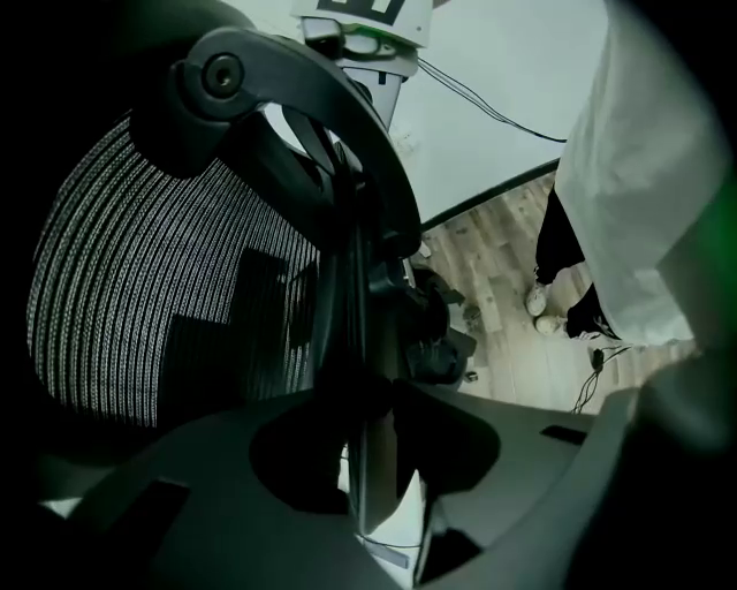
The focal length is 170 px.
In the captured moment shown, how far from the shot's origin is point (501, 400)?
0.69m

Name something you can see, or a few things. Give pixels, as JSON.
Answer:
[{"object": "mesh", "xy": [139, 289]}]
